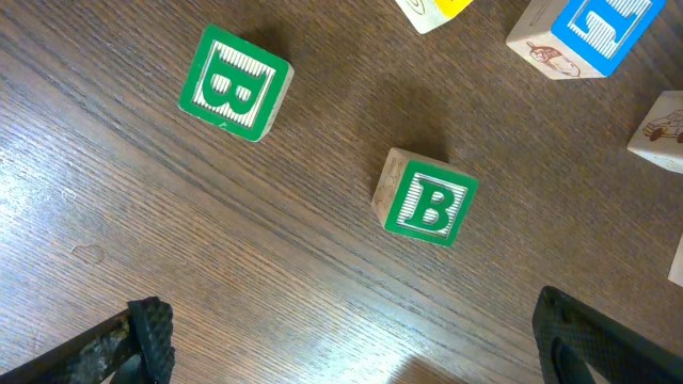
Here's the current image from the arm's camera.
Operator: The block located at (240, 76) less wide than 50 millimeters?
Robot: yes
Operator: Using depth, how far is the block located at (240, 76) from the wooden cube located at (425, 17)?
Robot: 72 millimeters
